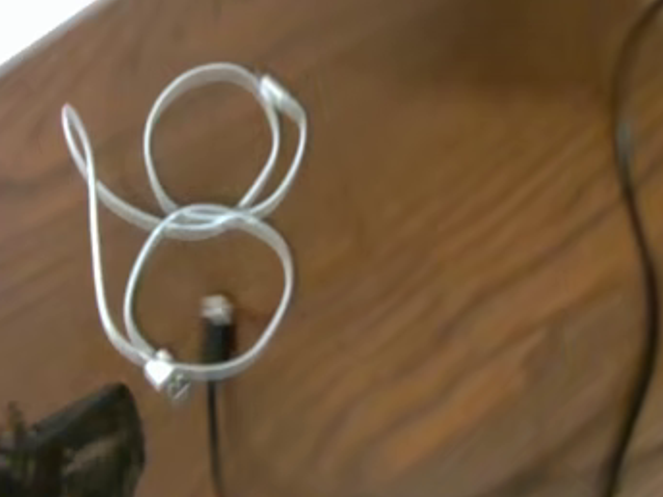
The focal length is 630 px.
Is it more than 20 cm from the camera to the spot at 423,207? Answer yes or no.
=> yes
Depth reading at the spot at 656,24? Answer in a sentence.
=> The camera is 32 cm from the spot at 656,24.
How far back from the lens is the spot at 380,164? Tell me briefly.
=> 35 cm from the camera.
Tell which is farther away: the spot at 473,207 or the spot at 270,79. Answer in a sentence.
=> That's the spot at 270,79.
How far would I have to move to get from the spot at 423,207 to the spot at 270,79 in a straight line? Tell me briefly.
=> 13 cm or so.
